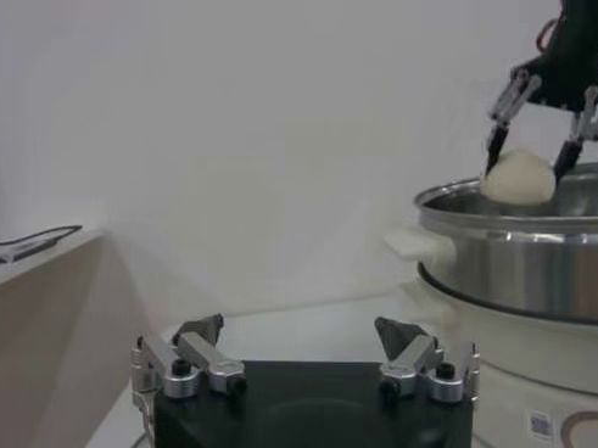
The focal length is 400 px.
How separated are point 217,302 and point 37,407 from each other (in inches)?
17.47

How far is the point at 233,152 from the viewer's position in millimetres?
701

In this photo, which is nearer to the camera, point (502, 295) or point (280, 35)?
point (502, 295)

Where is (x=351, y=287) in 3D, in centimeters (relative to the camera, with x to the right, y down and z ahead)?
(9.6, 11.8, 74.3)

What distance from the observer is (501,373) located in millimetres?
329

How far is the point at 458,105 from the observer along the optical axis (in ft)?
2.249

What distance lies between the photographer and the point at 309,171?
0.706m

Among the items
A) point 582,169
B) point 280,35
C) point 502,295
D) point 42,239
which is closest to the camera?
point 502,295

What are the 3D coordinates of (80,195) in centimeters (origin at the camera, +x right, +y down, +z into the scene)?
(-39.8, -5.2, 71.6)

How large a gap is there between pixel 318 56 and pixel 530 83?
0.368 m

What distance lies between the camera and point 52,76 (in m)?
0.680

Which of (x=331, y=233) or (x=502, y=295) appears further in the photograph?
(x=331, y=233)

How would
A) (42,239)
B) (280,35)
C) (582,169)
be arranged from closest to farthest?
(582,169), (42,239), (280,35)

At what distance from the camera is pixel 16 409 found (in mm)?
792

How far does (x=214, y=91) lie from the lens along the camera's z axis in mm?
683

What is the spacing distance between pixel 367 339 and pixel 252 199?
307 mm

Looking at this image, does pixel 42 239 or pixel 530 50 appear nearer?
pixel 42 239

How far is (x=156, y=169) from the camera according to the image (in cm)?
70.7

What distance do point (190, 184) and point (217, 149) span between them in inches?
3.14

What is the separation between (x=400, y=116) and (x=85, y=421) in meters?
0.854

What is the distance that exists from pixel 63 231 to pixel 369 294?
53.9 centimetres

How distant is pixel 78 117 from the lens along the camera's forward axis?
0.692 metres

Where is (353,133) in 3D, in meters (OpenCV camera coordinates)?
(0.094, -0.156, 0.694)
